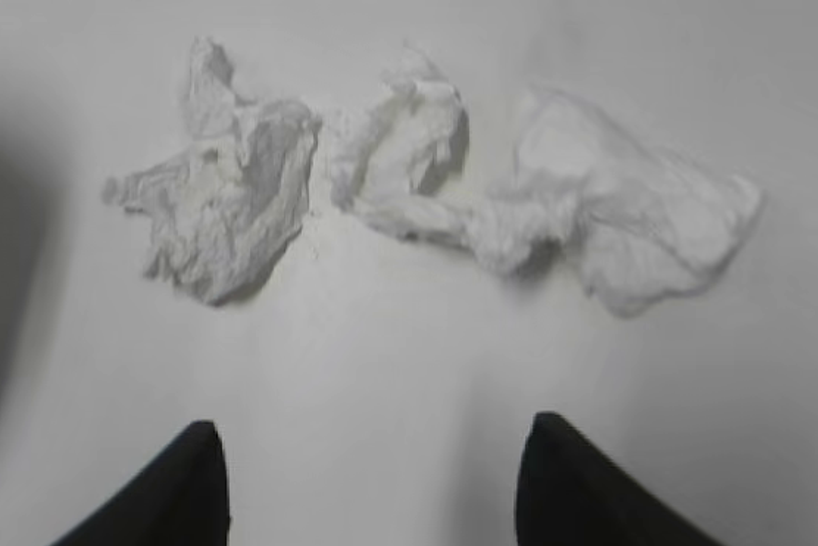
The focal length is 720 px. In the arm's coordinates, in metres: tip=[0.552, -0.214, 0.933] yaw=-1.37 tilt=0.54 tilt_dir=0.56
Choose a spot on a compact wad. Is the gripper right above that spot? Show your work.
Compact wad: pixel (224, 199)
Where the gripper would land: (445, 429)
Gap right in the image: about -0.078 m
Gap up in the image: about 0.082 m
Image right, in the arm's axes = (cos(yaw), sin(yaw)) = (cos(-1.37), sin(-1.37)) = (0.199, -0.980)
Image up, in the arm's axes = (-sin(yaw), cos(yaw)) = (0.980, 0.199)
Move = gap right * image right + gap up * image up = -0.078 * (0.199, -0.980) + 0.082 * (0.980, 0.199) = (0.065, 0.093) m
Target = tip + move = (0.552, -0.214) + (0.065, 0.093) = (0.617, -0.121) m
Length of the move = sqrt(0.065^2 + 0.093^2) = 0.113 m
Lined up (within 0.02 m)? 0.113 >= 0.02, so no
